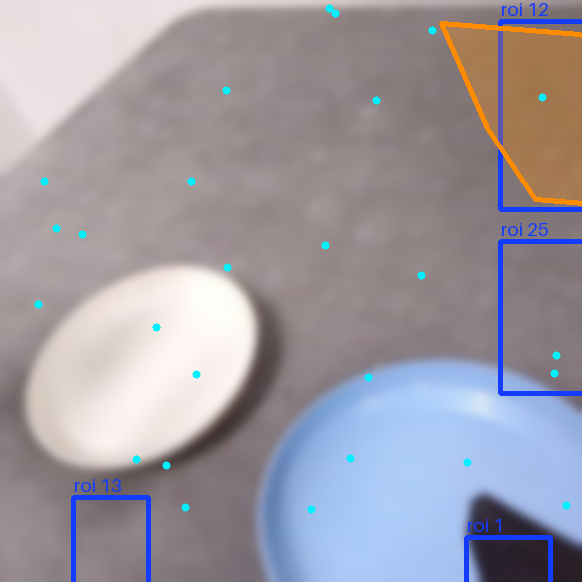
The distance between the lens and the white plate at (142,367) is 22 inches.
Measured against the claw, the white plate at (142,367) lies left.
